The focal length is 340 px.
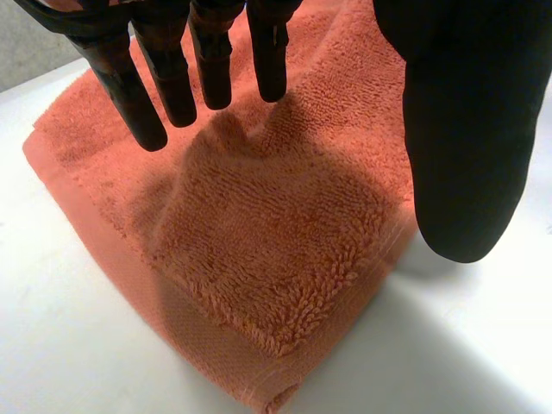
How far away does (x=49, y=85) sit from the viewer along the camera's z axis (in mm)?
559

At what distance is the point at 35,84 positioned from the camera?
587 mm

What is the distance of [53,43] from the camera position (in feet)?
2.039

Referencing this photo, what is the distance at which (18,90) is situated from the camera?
593 mm
